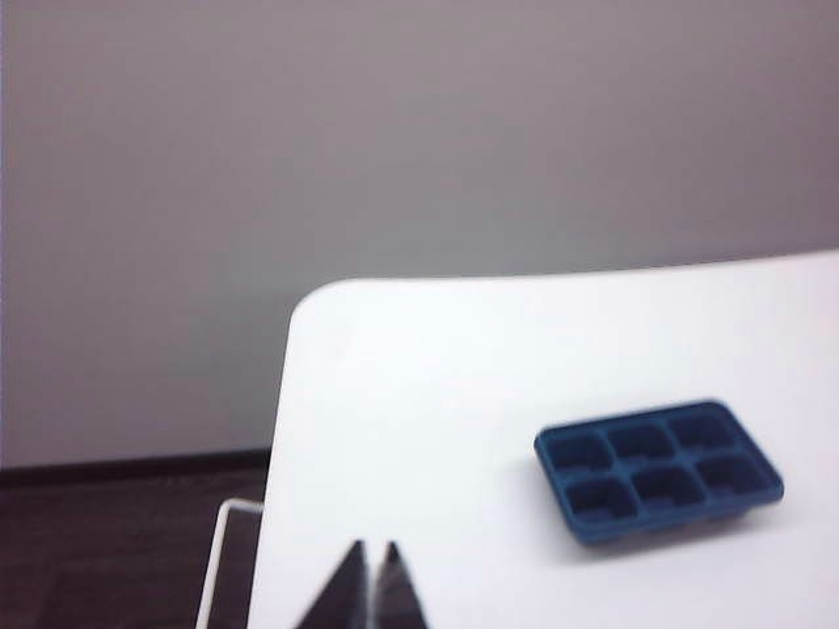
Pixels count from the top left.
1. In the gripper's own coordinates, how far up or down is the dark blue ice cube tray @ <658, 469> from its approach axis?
Down: 0.137 metres
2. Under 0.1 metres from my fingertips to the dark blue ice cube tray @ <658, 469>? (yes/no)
No
